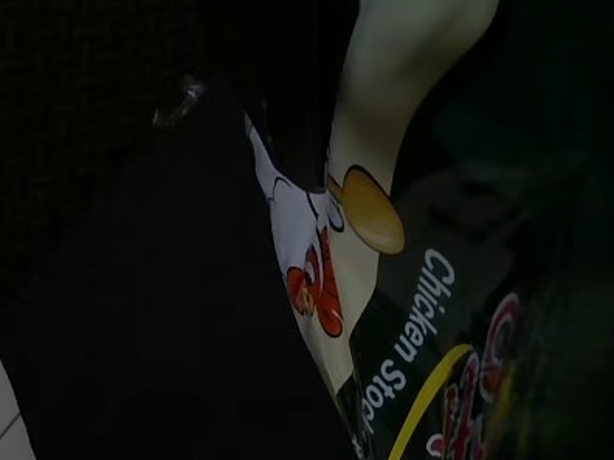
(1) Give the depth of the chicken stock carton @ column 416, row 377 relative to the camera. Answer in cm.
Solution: 8.1 cm, roughly.
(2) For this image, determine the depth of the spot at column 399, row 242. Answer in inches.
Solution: 2.9 in.
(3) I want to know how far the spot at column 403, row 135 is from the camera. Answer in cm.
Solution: It's about 6.8 cm away.
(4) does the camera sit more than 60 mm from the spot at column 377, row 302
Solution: yes
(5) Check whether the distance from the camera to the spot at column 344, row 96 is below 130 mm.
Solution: yes
